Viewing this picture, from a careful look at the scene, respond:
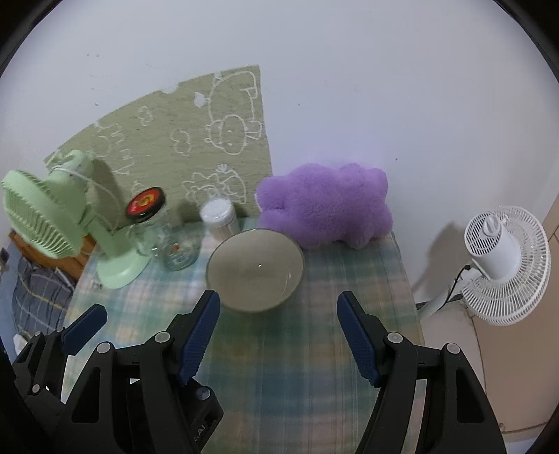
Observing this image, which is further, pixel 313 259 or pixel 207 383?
pixel 313 259

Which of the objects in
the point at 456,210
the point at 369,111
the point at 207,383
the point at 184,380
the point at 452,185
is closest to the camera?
the point at 184,380

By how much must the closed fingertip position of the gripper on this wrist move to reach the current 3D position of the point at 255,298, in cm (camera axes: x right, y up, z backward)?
(-2.8, -3.6, -12.3)

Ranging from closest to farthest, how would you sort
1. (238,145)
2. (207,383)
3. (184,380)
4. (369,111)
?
1. (184,380)
2. (207,383)
3. (369,111)
4. (238,145)

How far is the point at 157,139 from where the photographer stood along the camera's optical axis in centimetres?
30.6

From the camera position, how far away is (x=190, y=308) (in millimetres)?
308

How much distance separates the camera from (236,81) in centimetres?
24.5

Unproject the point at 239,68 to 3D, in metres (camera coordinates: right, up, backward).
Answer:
(-0.054, 0.239, -0.228)

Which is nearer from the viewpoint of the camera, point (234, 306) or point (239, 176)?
point (234, 306)

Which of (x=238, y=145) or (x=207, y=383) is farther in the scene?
(x=238, y=145)

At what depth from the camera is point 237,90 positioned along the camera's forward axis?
0.26m

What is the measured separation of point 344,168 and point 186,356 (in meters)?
0.33

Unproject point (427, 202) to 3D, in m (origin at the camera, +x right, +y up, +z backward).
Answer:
(0.338, 0.081, -0.396)

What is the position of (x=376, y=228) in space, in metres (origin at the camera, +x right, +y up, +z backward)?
(0.161, 0.017, -0.324)

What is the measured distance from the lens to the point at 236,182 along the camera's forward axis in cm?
38.1

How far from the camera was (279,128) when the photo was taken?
0.30 meters

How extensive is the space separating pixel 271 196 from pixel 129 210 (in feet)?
0.75

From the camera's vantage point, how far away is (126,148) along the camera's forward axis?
0.31 meters

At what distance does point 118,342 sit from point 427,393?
0.41m

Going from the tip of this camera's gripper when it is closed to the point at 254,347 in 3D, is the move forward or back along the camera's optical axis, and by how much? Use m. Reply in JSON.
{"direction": "forward", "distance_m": 0.133}

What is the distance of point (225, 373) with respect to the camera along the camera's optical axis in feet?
0.78

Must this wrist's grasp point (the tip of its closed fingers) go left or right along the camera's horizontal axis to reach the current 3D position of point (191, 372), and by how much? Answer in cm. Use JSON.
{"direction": "left", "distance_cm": 3.6}

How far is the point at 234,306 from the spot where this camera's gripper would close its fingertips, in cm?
12.2

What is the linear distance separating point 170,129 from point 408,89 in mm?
391

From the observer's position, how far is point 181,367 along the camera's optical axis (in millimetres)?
64

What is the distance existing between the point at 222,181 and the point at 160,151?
0.13 m

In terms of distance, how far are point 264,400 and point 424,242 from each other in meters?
0.55
